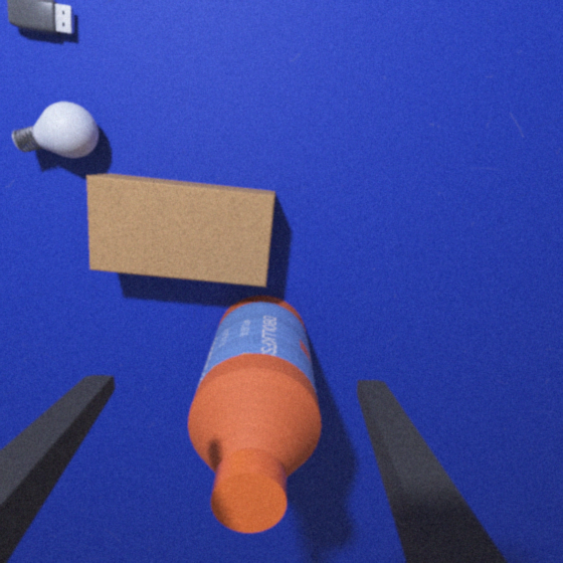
Please estimate how far the box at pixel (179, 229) lies ahead of the gripper tips along its pointing axis. Tell me briefly. Answer: That'd be 146 mm.
Where is the plug relative to my fingertips, in my own frame? Tell me briefly. Answer: Estimate: 126 mm left, 138 mm up and 174 mm forward.
Does aligning the hand with the box involve moving right? Answer yes or no. Answer: No.
what's the in-plane offset to the spot at pixel (204, 542) from the tool tip's line
Tell me briefly. Answer: 56 mm left and 276 mm down should do it.
Give the distance from the end effector fingertips to the bulb. Tell me briefly. Answer: Roughly 203 mm.
